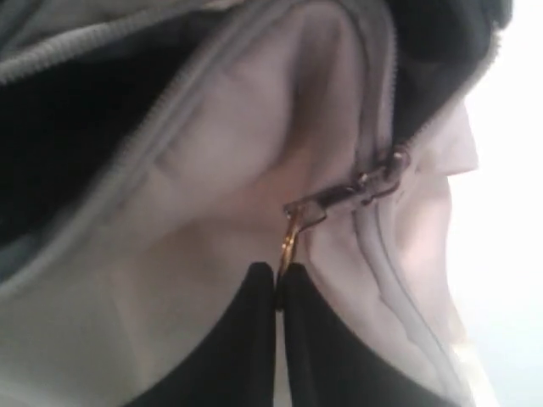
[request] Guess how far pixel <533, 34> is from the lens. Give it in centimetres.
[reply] About 47.7 centimetres.
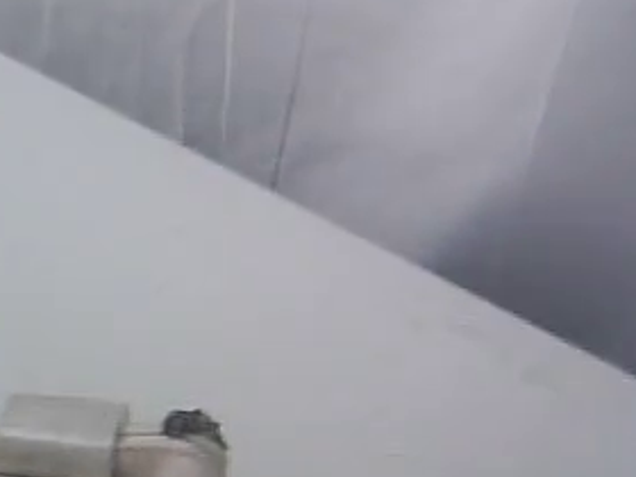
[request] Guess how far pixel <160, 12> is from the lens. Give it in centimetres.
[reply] About 75.1 centimetres.
